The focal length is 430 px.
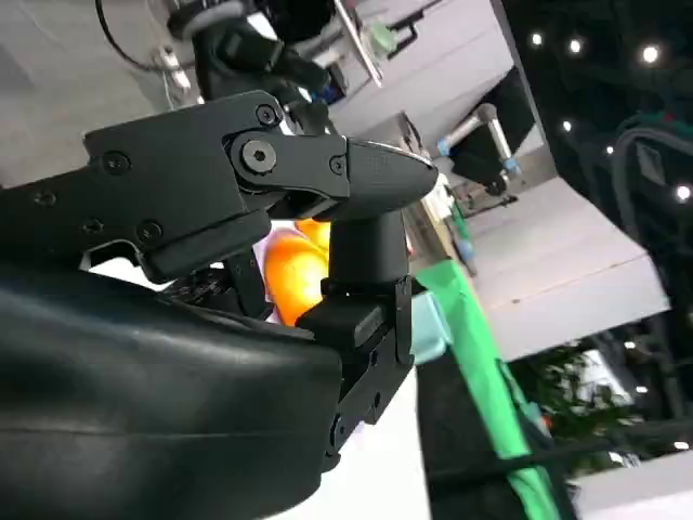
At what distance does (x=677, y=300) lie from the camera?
162.59 inches

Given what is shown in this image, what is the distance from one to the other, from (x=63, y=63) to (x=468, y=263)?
2148 mm

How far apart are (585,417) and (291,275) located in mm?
4375

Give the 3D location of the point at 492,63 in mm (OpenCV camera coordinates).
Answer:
(1006, -1390, 2918)

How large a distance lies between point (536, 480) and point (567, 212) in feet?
8.645

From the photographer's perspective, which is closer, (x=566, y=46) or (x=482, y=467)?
(x=482, y=467)

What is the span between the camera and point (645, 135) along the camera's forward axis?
3.364m

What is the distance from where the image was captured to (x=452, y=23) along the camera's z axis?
2.818 meters

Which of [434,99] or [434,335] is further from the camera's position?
[434,99]

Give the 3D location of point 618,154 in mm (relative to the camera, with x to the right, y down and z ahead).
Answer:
(2373, -957, 3669)

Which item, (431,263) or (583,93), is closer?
(431,263)

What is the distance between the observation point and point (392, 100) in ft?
10.012

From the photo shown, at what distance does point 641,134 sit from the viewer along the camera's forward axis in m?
3.381

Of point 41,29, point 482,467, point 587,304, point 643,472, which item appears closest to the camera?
point 482,467

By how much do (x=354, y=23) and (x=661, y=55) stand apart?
2.255 m

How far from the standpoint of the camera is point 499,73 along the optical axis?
9.654 ft

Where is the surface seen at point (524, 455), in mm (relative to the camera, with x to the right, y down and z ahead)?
(324, 350, 768)

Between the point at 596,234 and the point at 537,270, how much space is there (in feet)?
1.486

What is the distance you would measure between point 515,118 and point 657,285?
1.410 m

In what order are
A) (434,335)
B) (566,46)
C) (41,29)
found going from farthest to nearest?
(566,46), (41,29), (434,335)

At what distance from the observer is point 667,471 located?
2.086m

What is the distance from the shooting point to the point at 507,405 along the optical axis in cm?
96.0

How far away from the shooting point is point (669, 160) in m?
3.297
